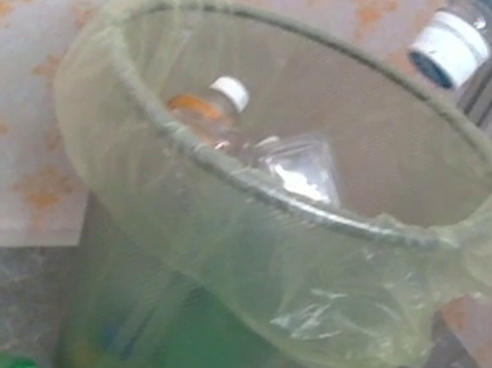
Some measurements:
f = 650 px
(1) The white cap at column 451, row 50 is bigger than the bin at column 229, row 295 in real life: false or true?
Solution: false
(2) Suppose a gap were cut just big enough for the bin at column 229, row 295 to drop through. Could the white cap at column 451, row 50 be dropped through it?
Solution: yes
